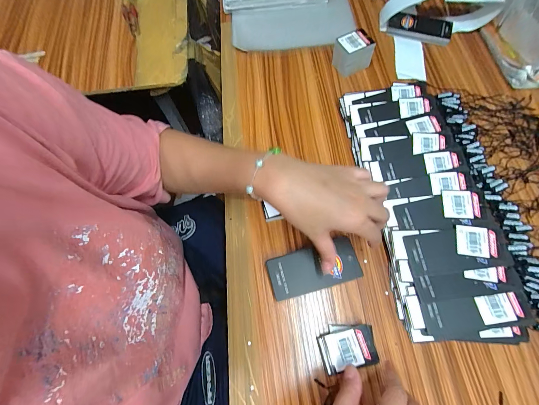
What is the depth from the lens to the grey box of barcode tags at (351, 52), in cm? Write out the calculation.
Edges: (354, 30), (354, 73)
True size parallel to the image plane ≈ 7.1 cm
Size in pixels = 73 − 30 = 43 px
Focal length ≈ 260 px
Depth = focal length × true size ÷ size in pixels = 260 × 7.1 ÷ 43 = 42.9 cm
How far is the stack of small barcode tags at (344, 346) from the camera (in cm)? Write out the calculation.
Edges: (320, 353), (373, 340)
True size parallel to the image plane ≈ 6.3 cm
Size in pixels = √((373 − 320)² + (353 − 340)²) = 55 px
Depth = focal length × true size ÷ size in pixels = 260 × 6.3 ÷ 55 = 29.8 cm
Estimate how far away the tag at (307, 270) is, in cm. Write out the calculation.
Edges: (269, 280), (356, 254)
True size parallel to the image plane ≈ 11.0 cm
Size in pixels = √((356 − 269)² + (280 − 254)²) = 91 px
Depth = focal length × true size ÷ size in pixels = 260 × 11.0 ÷ 91 = 31.4 cm
